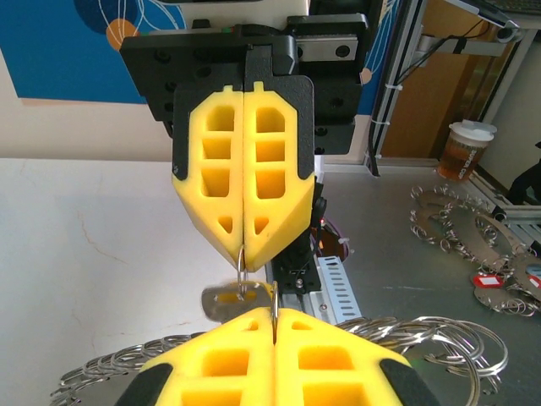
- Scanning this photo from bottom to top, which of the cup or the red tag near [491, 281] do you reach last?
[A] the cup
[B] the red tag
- A
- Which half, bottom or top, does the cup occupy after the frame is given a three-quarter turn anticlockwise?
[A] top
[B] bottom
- B
